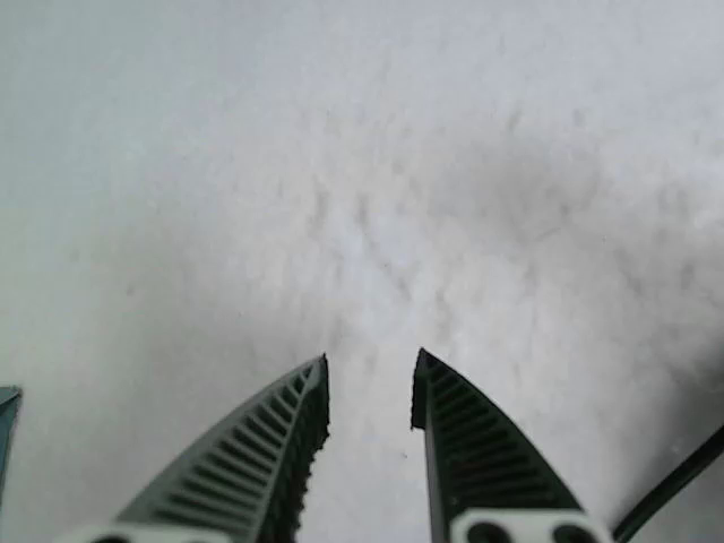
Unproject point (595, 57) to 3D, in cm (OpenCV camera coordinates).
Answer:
(9.1, -7.7, 19.2)

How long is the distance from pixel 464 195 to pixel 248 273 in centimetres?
8.5

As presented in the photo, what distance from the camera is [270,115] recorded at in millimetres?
209

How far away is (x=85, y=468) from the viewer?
183 millimetres

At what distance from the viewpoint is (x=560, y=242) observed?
0.177 meters

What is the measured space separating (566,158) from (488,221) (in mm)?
36

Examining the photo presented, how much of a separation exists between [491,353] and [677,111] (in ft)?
0.355

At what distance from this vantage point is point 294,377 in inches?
4.65

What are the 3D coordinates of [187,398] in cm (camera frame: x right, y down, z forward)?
(-5.8, 4.8, 18.4)

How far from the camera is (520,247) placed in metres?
0.179

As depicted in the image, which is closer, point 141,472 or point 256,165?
point 141,472

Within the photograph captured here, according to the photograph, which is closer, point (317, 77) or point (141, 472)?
point (141, 472)

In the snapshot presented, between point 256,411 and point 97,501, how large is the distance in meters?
0.114

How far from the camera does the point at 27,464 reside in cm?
18.7

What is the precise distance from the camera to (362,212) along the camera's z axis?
0.629 feet

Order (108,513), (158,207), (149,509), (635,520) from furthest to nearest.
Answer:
(158,207)
(108,513)
(635,520)
(149,509)

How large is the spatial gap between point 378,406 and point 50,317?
0.435 ft

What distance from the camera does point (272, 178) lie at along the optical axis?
20.1cm

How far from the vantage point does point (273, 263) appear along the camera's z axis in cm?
19.2

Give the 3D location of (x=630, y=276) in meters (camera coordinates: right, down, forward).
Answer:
(0.093, 0.004, 0.171)

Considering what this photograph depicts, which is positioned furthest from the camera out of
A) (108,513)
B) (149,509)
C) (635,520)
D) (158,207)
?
(158,207)

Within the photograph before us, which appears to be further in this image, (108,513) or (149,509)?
(108,513)

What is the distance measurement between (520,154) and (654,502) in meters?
0.119
